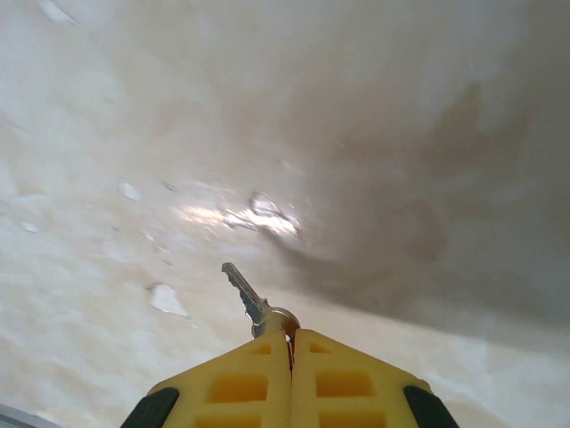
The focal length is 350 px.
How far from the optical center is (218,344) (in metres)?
0.128

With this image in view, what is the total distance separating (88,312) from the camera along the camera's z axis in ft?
0.469

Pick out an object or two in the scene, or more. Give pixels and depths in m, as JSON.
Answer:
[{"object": "key", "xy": [247, 295], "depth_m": 0.113}, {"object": "pale marble-like table", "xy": [401, 134], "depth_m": 0.084}]

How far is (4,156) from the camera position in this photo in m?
0.125

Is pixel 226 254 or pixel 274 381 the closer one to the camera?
pixel 274 381

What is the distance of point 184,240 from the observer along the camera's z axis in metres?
0.115

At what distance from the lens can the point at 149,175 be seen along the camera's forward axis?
0.359 feet

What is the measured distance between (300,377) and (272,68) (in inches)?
2.80

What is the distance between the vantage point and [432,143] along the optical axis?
3.25 inches

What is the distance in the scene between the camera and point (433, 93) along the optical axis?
0.079m

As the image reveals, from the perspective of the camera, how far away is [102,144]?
11.0 cm

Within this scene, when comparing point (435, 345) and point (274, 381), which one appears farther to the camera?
point (435, 345)

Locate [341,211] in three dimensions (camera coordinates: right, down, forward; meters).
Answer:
(0.015, -0.002, 0.096)

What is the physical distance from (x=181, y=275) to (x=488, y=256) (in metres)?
0.094

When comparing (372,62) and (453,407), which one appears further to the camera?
(453,407)

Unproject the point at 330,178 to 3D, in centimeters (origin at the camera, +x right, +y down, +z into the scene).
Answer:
(1.2, -1.0, 9.3)

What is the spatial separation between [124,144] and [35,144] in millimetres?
38

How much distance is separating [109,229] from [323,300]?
0.257 ft
